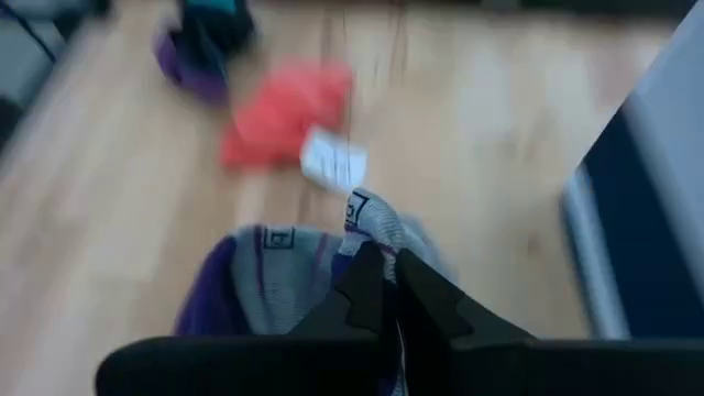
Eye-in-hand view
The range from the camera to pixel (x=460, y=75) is 13.1 in.
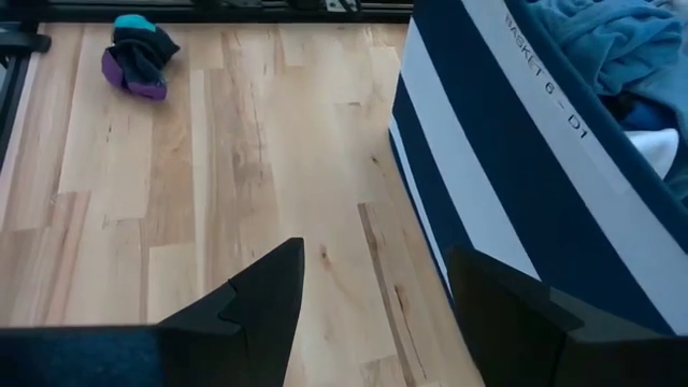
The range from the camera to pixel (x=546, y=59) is 7.2 in.
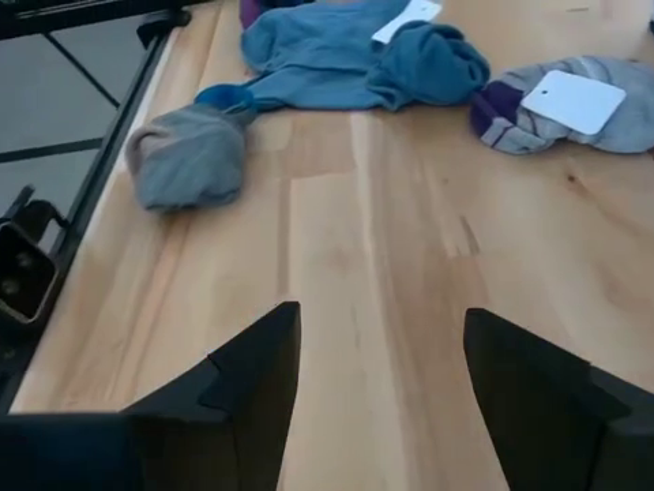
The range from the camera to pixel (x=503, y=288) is 8.6 in.
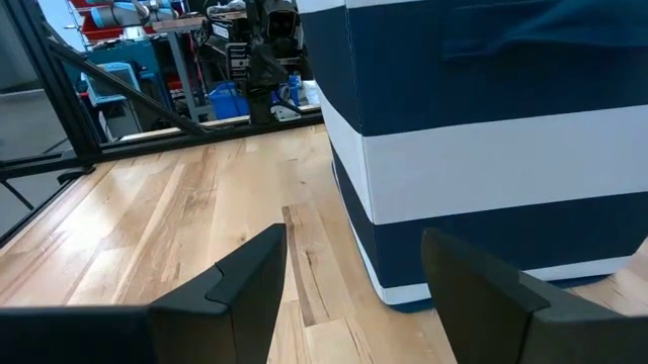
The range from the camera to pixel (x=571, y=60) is 6.6 in.
